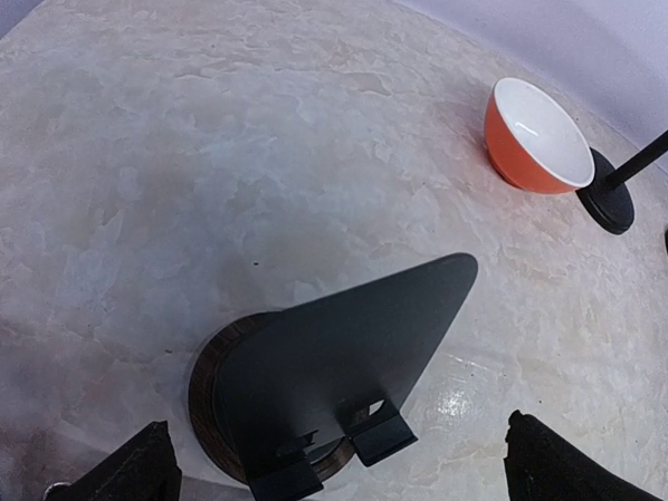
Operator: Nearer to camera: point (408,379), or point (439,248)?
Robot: point (408,379)
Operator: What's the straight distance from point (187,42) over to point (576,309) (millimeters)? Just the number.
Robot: 396
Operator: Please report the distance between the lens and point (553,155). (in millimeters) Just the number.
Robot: 324
